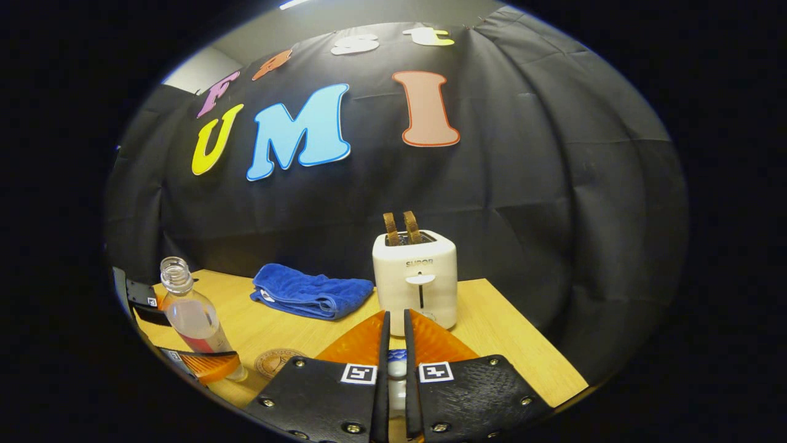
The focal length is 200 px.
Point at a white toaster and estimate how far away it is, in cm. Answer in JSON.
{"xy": [414, 266], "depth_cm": 24.6}
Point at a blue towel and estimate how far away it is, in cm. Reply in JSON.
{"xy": [318, 297], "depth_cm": 34.8}
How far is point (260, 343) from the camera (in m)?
0.214
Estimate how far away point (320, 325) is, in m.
0.305
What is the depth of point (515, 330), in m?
0.223
